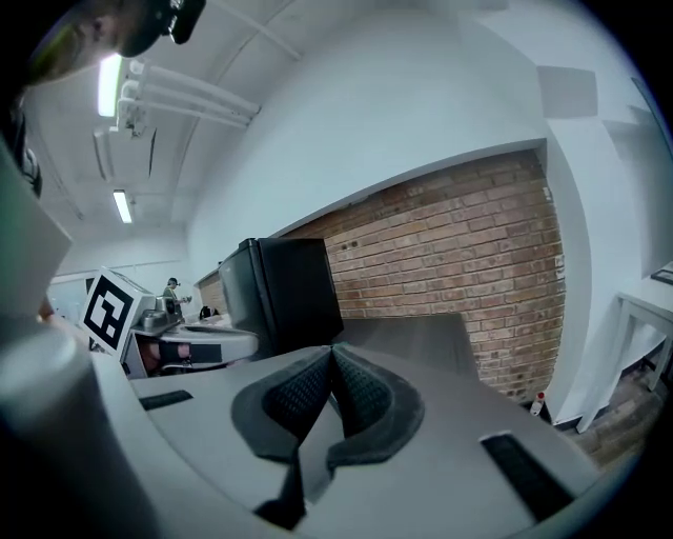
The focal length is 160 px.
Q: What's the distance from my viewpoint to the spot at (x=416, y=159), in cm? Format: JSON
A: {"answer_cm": 56.0}
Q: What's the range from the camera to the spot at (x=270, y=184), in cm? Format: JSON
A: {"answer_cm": 108.8}
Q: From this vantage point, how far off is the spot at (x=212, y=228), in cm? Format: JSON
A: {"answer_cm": 188.9}
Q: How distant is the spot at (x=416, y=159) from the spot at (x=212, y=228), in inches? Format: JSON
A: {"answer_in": 97.2}
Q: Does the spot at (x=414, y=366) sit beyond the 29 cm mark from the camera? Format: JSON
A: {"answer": true}
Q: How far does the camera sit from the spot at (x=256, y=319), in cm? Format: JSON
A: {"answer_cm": 50.4}
